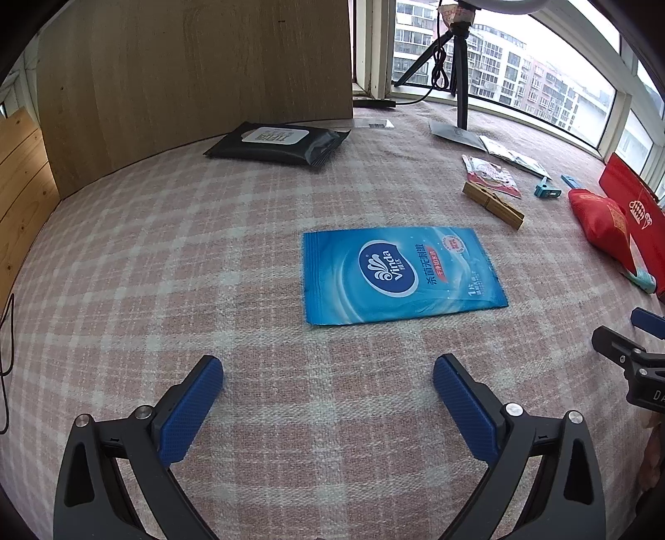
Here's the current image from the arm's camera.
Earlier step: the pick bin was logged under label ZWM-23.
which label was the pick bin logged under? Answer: ZWM-23
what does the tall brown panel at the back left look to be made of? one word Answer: Wood
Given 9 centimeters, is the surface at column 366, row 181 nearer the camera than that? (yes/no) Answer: No
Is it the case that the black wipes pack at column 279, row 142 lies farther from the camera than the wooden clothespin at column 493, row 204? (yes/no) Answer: Yes
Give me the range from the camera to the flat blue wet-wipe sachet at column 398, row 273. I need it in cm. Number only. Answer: 14.1
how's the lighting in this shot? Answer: Daylight from the windows, bright outside
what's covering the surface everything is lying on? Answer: A checked pinkish-beige and white cloth covers it.
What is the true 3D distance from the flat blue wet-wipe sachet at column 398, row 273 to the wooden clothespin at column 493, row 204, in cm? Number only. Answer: 11.8
